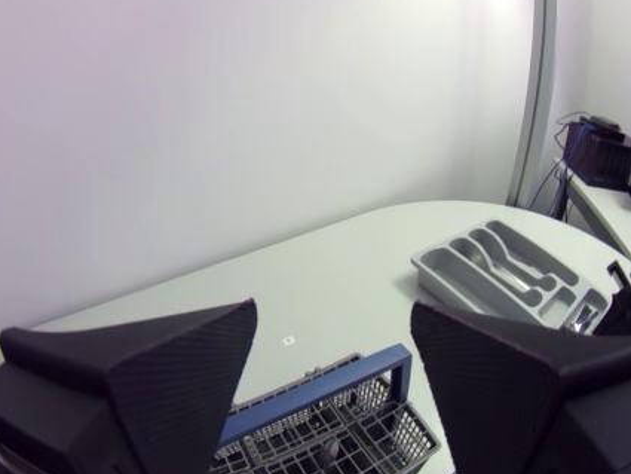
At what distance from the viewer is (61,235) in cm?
50.7

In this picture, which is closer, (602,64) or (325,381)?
(325,381)

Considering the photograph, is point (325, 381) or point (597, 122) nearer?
point (325, 381)

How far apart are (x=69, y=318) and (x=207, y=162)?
1.466ft

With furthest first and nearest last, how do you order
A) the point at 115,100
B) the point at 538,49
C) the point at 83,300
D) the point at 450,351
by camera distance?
the point at 538,49 → the point at 83,300 → the point at 115,100 → the point at 450,351

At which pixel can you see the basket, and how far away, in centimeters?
(316, 439), 27.8 centimeters

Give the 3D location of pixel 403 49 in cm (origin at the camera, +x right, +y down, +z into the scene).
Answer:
(20.7, -44.9, 70.0)

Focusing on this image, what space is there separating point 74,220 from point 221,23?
445mm

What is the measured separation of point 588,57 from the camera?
4.222ft

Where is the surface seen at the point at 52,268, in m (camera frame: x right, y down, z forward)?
(-0.525, 0.068, 0.520)

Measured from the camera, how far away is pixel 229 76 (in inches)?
21.55

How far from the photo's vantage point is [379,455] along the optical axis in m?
0.265

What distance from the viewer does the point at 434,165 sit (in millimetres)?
954

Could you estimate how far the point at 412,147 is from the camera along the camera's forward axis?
34.20 inches

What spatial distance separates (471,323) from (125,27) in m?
0.602

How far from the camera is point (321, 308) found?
592 mm

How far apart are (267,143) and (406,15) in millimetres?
455

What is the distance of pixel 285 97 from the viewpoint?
0.624 metres
